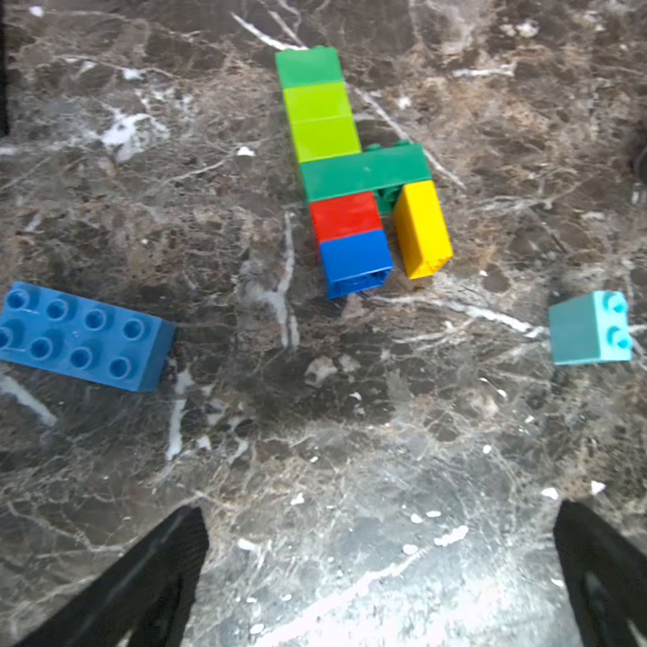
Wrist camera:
To come in line with the gripper, the light blue brick at pixel (589,331) has to travel across the image to the left.
In this picture, the light blue brick at pixel (589,331) is positioned, with respect to the lego assembly, to the right.
Gripper direction (vertical, image) to get away from the lego assembly: down.
The horizontal direction the light blue brick at pixel (589,331) must move in the image to reach the loose blue brick at pixel (80,336) is left.
The vertical direction in the picture that takes the light blue brick at pixel (589,331) to the lego assembly is up.
